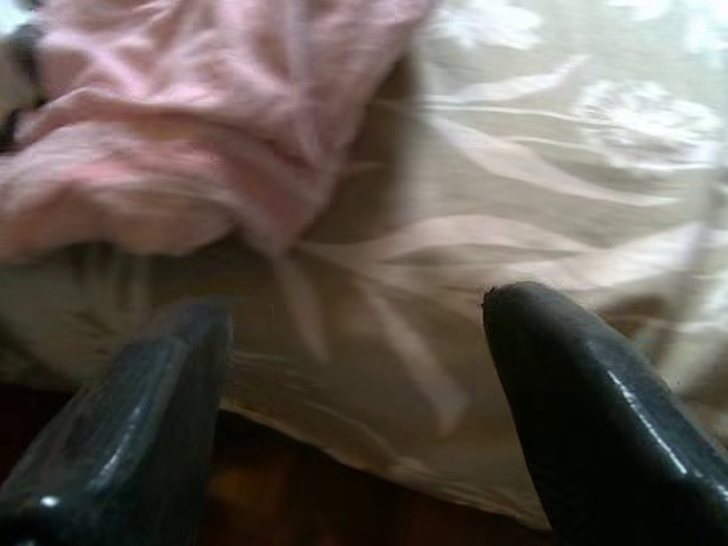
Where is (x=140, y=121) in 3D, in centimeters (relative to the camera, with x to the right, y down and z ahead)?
(-6.7, -4.5, 14.8)

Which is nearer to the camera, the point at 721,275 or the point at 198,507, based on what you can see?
the point at 198,507

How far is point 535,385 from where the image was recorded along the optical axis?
82 mm

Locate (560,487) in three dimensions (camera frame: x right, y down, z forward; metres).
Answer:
(0.029, 0.032, 0.074)

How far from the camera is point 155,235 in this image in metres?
0.151

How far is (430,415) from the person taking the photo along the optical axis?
23.8cm

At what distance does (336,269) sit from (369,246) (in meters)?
0.017

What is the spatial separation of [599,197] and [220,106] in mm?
146

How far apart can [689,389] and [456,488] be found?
0.143 meters

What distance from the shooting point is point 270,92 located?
147 mm

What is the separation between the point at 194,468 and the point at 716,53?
10.41 inches

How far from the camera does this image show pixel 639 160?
20.3 cm

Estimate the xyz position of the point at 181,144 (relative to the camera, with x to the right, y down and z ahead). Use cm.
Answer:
(-5.3, -3.7, 14.4)

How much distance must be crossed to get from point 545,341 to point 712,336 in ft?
0.481

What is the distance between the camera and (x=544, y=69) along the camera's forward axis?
8.80 inches

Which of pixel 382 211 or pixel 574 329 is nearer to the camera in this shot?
pixel 574 329

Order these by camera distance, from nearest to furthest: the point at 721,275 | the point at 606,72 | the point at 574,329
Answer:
the point at 574,329, the point at 721,275, the point at 606,72

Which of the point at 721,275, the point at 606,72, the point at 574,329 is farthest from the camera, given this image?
the point at 606,72

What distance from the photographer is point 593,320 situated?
7.7cm

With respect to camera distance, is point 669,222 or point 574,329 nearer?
point 574,329

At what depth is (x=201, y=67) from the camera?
144 millimetres

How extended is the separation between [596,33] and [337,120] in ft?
0.473

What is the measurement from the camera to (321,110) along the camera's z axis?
6.30 inches
